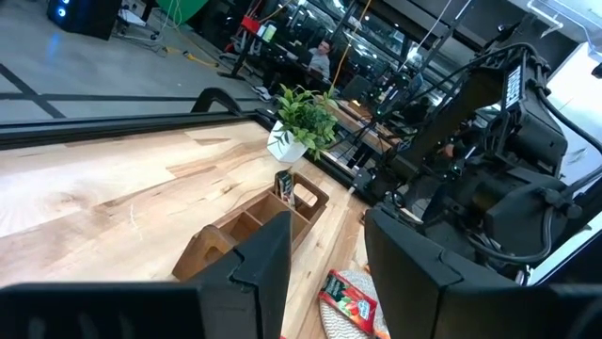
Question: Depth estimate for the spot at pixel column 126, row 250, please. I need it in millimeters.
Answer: Roughly 271 millimeters.

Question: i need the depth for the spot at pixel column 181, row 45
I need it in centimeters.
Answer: Depth: 419.1 centimeters.

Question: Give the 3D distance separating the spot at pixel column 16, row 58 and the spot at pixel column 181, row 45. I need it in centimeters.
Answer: I get 243.2 centimeters.

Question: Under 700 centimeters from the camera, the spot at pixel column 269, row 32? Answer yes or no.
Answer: Yes.

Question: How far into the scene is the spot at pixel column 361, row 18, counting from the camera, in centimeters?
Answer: Looks like 367.2 centimeters.

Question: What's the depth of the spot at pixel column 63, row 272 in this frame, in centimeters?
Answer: Roughly 22.5 centimeters from the viewpoint.

